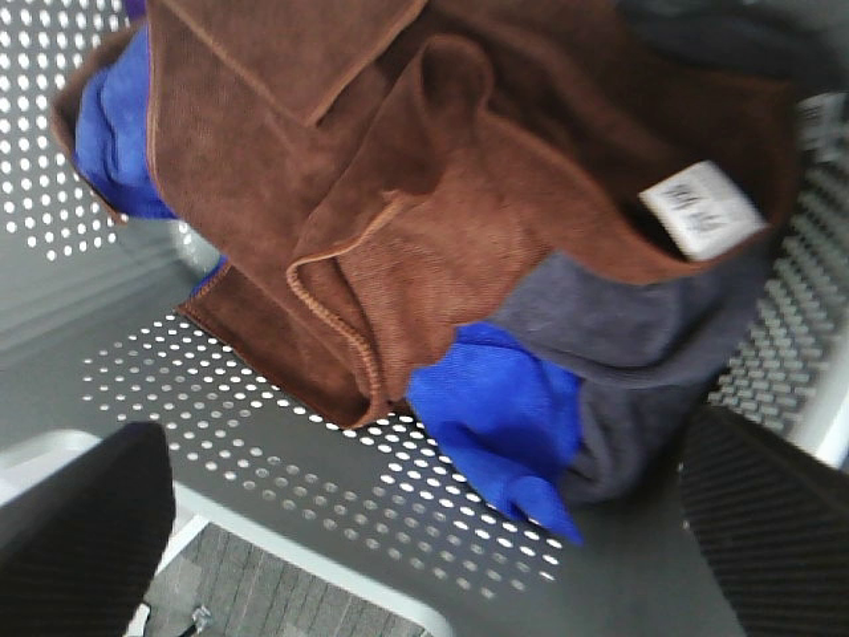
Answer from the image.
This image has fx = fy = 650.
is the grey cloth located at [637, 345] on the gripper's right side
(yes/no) yes
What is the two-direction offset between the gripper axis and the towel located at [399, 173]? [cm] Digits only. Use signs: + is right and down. (-0.7, -1.9)
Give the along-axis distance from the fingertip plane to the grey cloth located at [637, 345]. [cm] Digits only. 15.0
